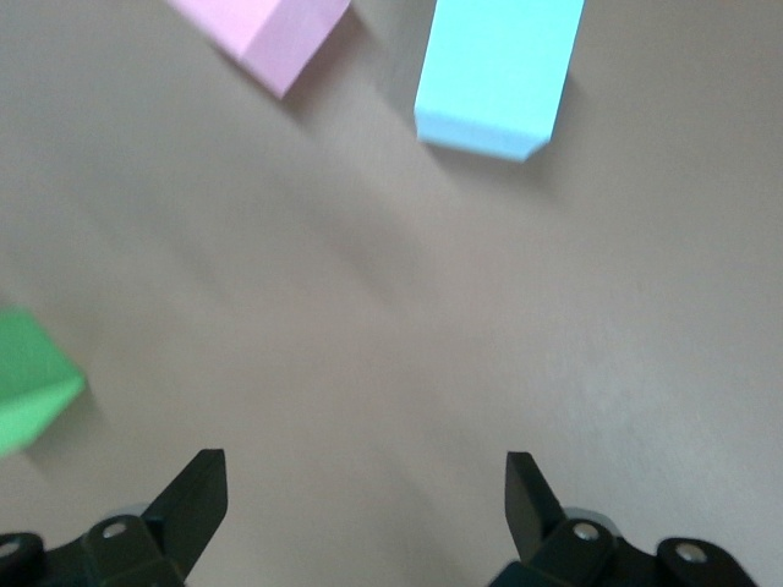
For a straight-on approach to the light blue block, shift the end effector 0.053 metres right and 0.161 metres up.
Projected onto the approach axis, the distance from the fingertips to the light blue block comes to 0.047 metres.
